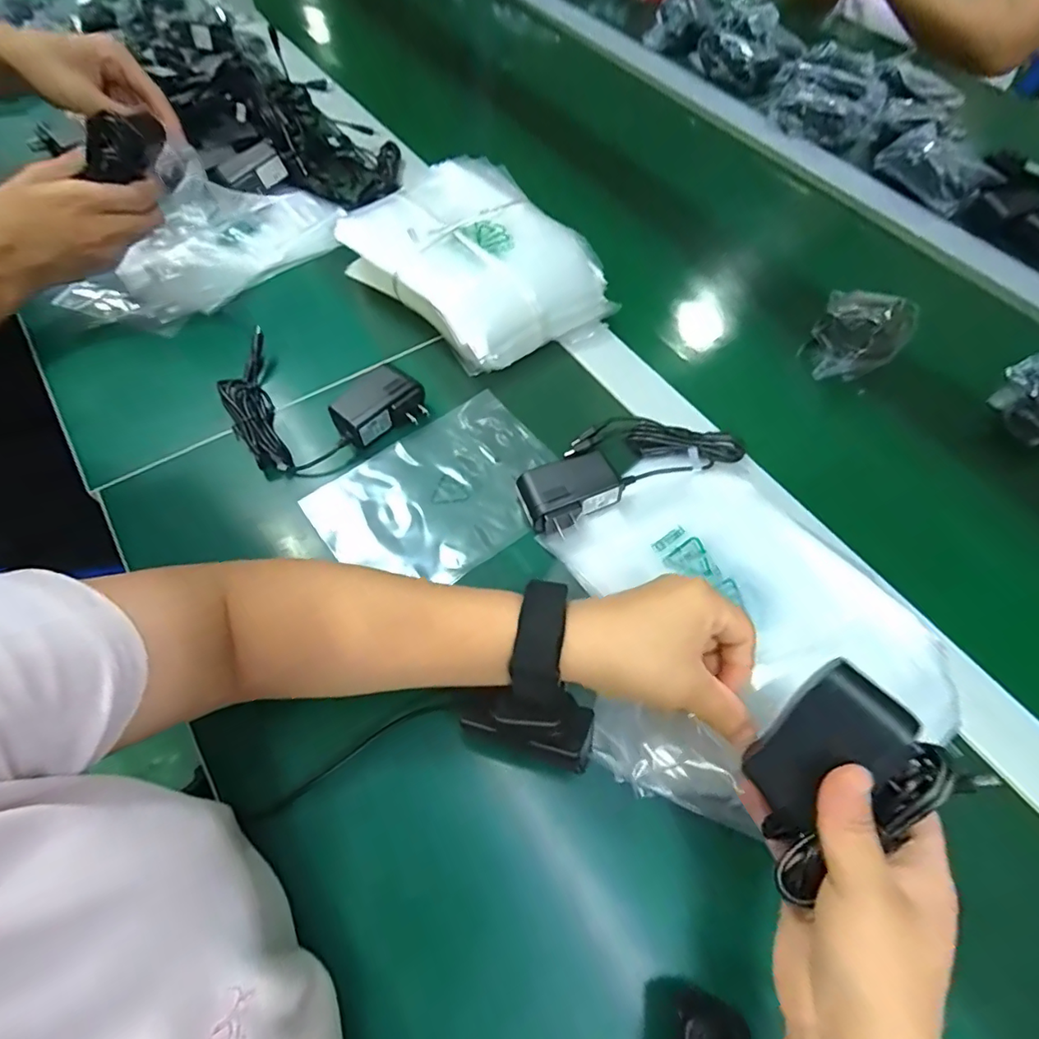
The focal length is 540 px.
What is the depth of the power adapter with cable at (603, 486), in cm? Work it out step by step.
Endpoints: (526, 520), (734, 437)
True span: about 17.9 cm
Span in the image = sqrt((734 - 526)^2 + (520 - 437)^2) = 224 px
Distance = focal length * true span / span in the image = 540 * 17.9 / 224 = 43.2 cm
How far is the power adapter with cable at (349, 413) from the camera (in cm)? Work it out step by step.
Endpoints: (222, 405), (426, 405)
True span: about 17.6 cm
Span in the image = 426 - 222 = 204 px
Distance = focal length * true span / span in the image = 540 * 17.6 / 204 = 46.6 cm
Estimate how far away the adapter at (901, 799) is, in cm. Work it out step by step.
Endpoints: (786, 902), (943, 747)
True span: about 10.2 cm
Span in the image = sqrt((943 - 786)^2 + (902 - 747)^2) = 221 px
Distance = focal length * true span / span in the image = 540 * 10.2 / 221 = 24.9 cm
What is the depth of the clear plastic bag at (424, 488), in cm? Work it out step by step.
Endpoints: (338, 561), (542, 442)
True span: about 18.7 cm
Span in the image = sqrt((542 - 338)^2 + (561 - 442)^2) = 236 px
Distance = focal length * true span / span in the image = 540 * 18.7 / 236 = 42.8 cm
